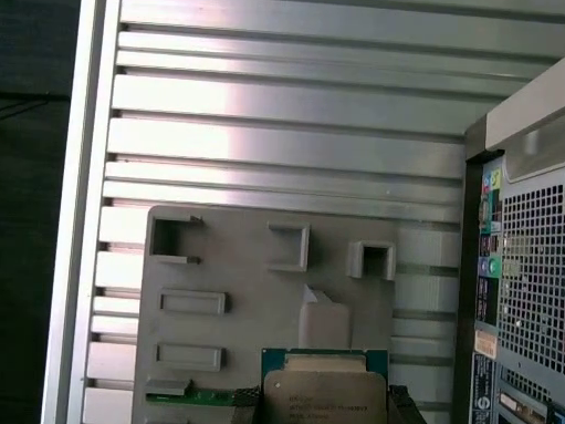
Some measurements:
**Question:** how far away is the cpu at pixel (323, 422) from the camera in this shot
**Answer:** Roughly 147 mm.

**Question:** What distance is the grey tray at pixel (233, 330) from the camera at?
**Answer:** Roughly 375 mm.

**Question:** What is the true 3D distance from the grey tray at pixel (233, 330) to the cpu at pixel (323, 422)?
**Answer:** Roughly 237 mm.

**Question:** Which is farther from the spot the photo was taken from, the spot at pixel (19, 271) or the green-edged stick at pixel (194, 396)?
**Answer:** The spot at pixel (19, 271).

